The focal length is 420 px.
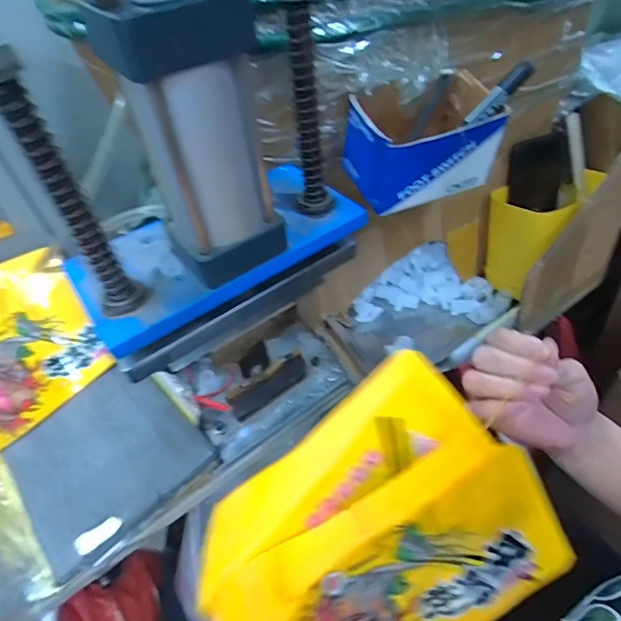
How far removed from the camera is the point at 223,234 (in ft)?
0.97

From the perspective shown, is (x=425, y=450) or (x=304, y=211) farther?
(x=304, y=211)

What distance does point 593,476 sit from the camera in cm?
33.8

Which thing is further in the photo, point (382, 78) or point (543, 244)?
point (543, 244)

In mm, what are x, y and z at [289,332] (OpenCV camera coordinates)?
(-30, 31, 603)

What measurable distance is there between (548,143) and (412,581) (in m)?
0.52

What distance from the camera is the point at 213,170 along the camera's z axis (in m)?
0.27

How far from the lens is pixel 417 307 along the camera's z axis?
1.905 feet

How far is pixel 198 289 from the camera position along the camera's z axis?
0.32 metres

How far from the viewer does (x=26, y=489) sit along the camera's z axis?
17.05 inches

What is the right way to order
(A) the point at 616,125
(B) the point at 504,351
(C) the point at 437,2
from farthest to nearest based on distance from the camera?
1. (A) the point at 616,125
2. (C) the point at 437,2
3. (B) the point at 504,351

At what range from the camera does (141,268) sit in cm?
33.8

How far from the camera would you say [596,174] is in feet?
1.76

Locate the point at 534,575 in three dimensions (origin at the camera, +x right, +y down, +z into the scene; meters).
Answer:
(0.142, 0.167, 0.266)

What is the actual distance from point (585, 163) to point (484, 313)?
8.97 inches

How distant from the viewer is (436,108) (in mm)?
419

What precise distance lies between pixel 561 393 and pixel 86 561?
0.43m

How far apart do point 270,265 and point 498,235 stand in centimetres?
34.2

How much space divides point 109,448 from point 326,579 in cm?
32.8

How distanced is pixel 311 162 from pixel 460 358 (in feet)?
0.95

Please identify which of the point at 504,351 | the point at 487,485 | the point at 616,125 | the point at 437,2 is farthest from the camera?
the point at 616,125

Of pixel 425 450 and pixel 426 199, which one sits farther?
pixel 426 199

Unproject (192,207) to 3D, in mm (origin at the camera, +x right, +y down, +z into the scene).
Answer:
(-77, -68, 276)
